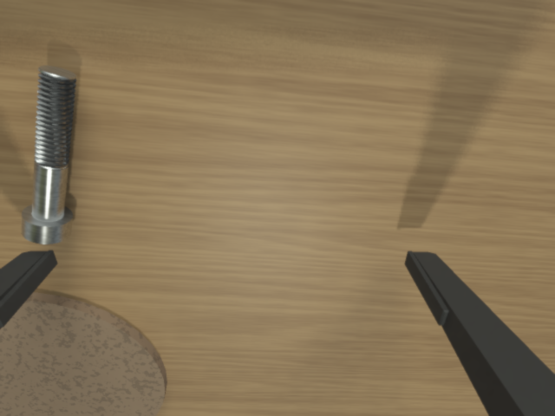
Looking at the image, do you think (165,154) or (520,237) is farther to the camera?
(520,237)

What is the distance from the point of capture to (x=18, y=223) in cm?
10.8

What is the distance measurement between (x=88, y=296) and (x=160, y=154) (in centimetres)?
6.3

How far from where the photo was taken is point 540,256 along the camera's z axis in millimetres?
124

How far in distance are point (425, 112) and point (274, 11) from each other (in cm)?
4.9

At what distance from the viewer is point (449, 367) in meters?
0.152

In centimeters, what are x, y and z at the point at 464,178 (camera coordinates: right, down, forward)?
(5.8, -0.9, 10.8)

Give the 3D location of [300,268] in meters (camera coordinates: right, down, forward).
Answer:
(0.008, 0.021, 0.122)

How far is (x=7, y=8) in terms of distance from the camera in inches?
3.18

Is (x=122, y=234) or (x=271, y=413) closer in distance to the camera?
(x=122, y=234)

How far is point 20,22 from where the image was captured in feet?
0.270

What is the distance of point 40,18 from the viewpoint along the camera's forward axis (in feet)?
0.269

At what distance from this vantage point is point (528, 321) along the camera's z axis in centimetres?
14.0

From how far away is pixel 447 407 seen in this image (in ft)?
0.546

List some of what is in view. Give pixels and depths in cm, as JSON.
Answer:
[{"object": "bolt", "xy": [51, 159], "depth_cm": 8.9}, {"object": "coaster", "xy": [76, 362], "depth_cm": 13.4}]

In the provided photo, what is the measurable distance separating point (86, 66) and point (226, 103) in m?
0.036

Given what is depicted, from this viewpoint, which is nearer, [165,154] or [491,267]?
[165,154]

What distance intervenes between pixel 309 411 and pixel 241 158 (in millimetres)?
129
